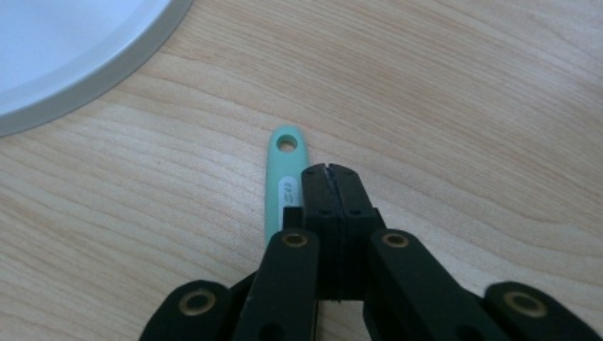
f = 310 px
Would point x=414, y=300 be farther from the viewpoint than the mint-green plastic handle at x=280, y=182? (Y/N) N.
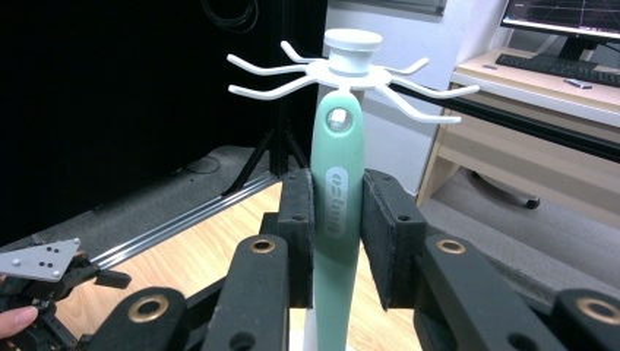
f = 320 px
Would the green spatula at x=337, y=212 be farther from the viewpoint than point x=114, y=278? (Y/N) N.
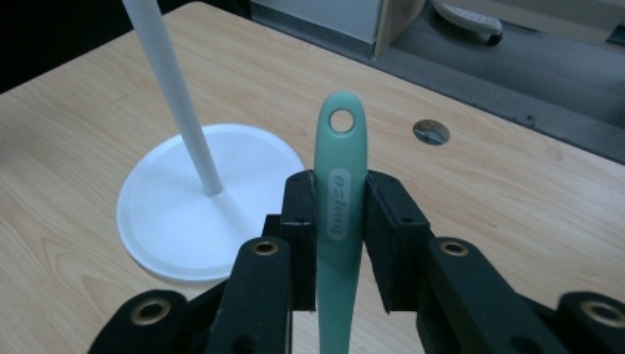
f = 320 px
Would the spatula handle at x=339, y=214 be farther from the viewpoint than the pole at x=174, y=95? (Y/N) N.
